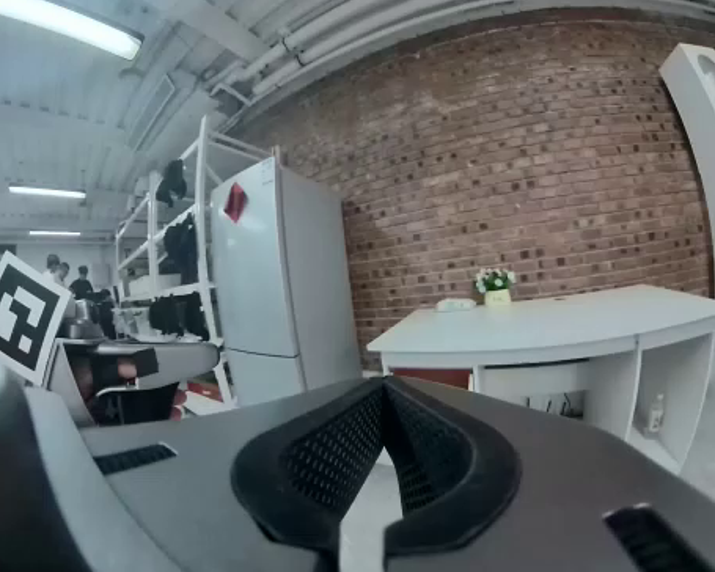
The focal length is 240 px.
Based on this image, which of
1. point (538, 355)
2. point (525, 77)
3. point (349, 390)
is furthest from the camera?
point (525, 77)

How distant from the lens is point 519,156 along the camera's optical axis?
0.908 metres

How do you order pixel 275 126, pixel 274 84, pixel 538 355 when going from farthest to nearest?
pixel 275 126, pixel 274 84, pixel 538 355

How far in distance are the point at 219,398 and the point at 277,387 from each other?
0.642 m

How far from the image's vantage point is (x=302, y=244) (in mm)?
1055

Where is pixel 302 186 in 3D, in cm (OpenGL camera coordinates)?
(-27.0, 46.5, -106.3)

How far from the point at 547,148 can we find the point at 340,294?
4.388ft

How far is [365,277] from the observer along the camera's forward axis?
141.5 cm

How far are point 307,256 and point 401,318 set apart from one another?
0.626 metres

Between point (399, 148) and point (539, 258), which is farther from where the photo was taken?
point (399, 148)

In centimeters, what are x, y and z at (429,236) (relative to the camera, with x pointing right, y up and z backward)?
(38.1, 26.0, -119.7)

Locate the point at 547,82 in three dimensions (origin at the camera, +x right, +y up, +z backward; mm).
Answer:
(988, 1074, -740)

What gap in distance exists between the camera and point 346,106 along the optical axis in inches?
52.83

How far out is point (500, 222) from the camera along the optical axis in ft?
3.314

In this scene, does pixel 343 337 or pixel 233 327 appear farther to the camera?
pixel 343 337

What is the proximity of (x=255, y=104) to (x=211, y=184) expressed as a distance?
101.3 centimetres

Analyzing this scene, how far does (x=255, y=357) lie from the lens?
106.6 centimetres

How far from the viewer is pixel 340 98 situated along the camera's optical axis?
1.359 meters

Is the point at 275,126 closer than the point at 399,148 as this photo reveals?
No

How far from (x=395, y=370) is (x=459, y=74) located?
1575 mm

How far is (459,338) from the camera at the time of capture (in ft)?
2.287

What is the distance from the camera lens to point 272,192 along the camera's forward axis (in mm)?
905

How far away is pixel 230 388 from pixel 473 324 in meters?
1.299
